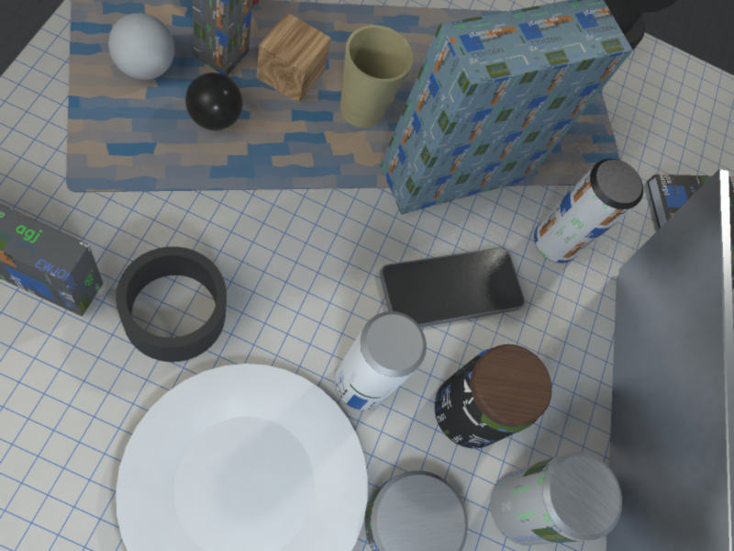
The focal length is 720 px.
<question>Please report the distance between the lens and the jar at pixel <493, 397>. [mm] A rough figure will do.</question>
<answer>577 millimetres</answer>
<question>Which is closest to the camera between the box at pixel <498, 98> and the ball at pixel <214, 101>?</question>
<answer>the box</answer>
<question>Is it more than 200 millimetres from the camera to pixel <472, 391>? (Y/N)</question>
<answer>Y</answer>
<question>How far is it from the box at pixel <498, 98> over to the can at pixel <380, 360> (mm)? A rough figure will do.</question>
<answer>235 millimetres</answer>
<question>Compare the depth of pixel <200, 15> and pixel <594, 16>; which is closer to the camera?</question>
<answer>pixel <594, 16></answer>
